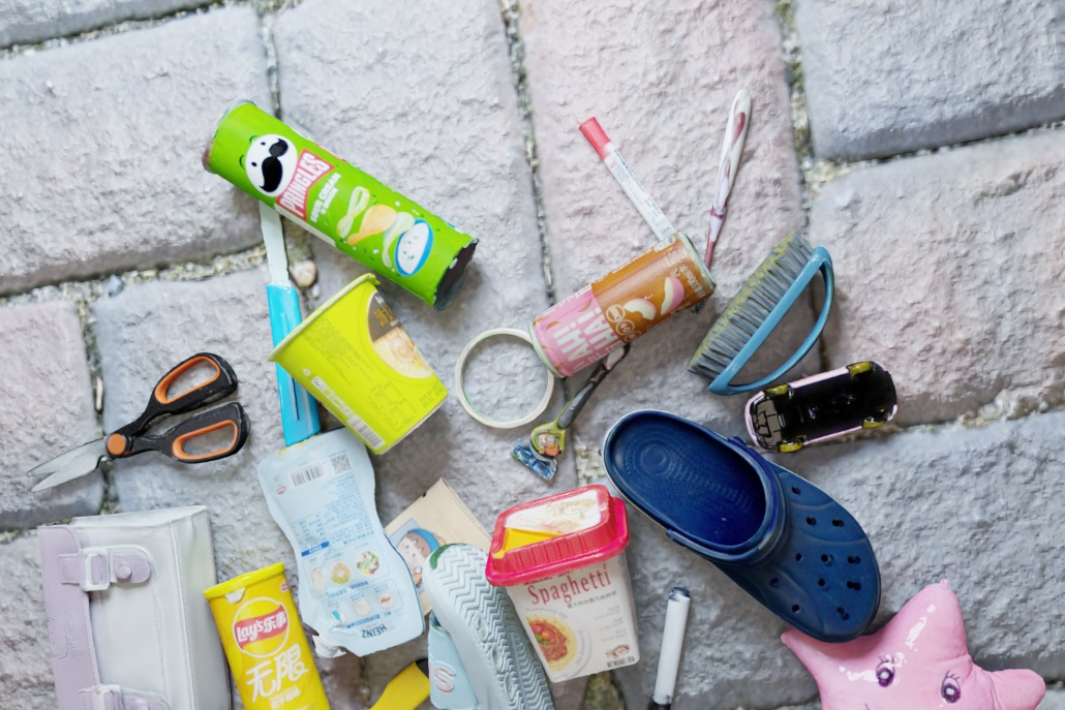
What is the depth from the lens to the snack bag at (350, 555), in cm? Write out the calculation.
Edge pixels: (303, 440), (374, 653)
Actual span across the line of sight ≈ 19.3 cm
Apparent span = √((374 − 303)² + (653 − 440)²) = 225 px
Focal length ≈ 950 px
Depth = focal length × actual span ÷ apparent span = 950 × 19.3 ÷ 225 = 81.5 cm
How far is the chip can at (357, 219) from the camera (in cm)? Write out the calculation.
Edge pixels: (215, 126), (464, 277)
Actual span across the line of sight ≈ 24.4 cm
Apparent span = √((464 − 215)² + (277 − 126)²) = 291 px
Depth = focal length × actual span ÷ apparent span = 950 × 24.4 ÷ 291 = 79.7 cm
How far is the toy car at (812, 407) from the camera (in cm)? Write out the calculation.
Edge pixels: (747, 429), (895, 387)
Actual span across the line of sight ≈ 12.4 cm
Apparent span = √((895 − 747)² + (429 − 387)²) = 154 px
Depth = focal length × actual span ÷ apparent span = 950 × 12.4 ÷ 154 = 76.5 cm
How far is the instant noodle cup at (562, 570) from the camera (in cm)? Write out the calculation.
Edge pixels: (562, 492), (562, 681)
Actual span across the line of sight ≈ 15.4 cm
Apparent span = 681 − 492 = 189 px
Depth = focal length × actual span ÷ apparent span = 950 × 15.4 ÷ 189 = 77.4 cm
